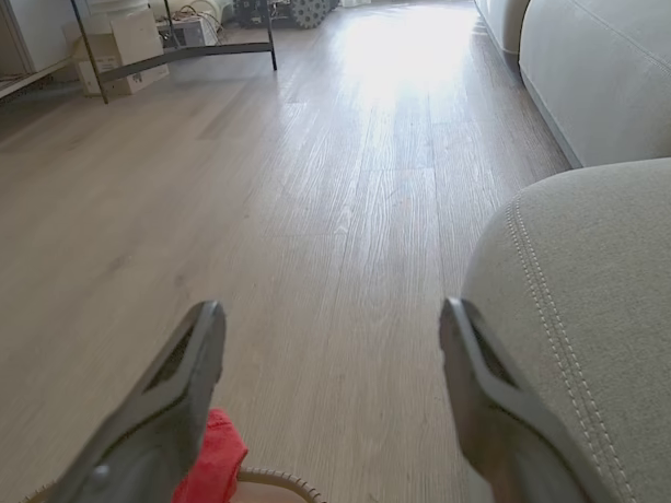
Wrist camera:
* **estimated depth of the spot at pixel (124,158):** 6 feet
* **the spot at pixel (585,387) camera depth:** 1 foot
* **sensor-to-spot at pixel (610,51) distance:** 3 feet
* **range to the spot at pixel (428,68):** 7 feet
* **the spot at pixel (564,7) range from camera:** 4 feet
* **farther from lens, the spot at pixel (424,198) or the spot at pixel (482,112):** the spot at pixel (482,112)
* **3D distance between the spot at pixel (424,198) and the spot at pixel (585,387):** 3 feet
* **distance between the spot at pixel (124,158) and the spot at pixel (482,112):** 4 feet
